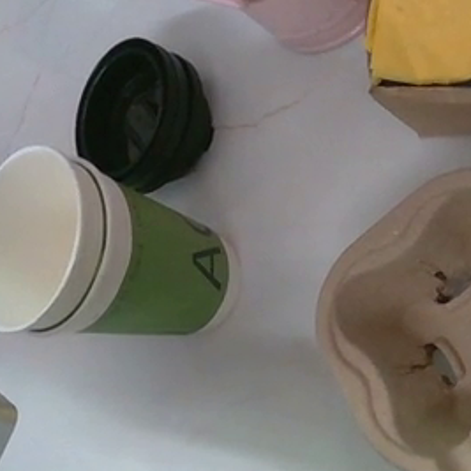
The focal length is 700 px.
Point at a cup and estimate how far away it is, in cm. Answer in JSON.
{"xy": [69, 251], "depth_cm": 29.9}
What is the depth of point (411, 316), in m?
0.309
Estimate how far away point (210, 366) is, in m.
0.402
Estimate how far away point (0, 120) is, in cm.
58.9
